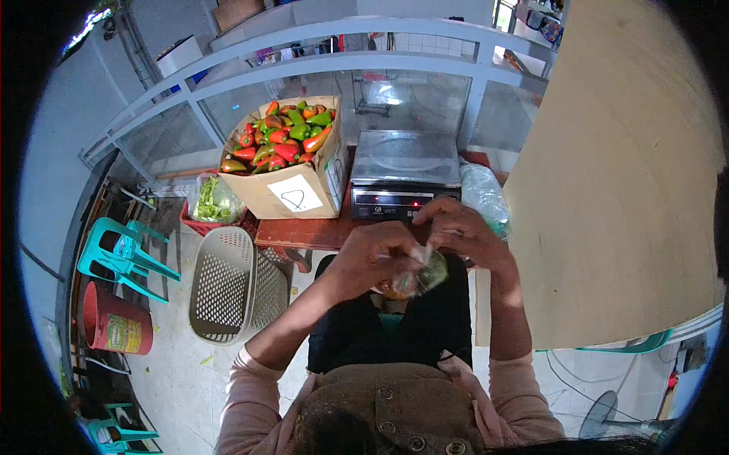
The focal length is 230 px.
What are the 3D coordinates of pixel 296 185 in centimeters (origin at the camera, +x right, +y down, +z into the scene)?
(-20.5, -9.8, 58.8)

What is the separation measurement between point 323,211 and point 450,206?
0.488 metres

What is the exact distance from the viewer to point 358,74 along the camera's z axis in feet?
10.068

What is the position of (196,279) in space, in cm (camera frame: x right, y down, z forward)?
(-72.1, 22.7, 72.4)

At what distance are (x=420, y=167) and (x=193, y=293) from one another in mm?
974

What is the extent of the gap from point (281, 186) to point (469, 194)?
57.4 centimetres

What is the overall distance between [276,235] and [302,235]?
0.315ft

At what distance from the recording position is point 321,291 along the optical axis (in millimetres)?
265

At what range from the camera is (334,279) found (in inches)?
10.19

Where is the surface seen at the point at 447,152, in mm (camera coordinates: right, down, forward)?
(242, -235, 721)

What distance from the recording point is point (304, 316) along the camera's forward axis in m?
0.273

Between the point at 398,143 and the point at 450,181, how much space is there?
21.7 centimetres

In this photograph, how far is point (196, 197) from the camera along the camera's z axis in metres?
1.024

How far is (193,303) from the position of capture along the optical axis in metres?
0.676

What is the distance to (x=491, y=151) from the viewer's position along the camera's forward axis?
51.13 inches

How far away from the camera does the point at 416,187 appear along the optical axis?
2.275ft

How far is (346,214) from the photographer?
766 mm
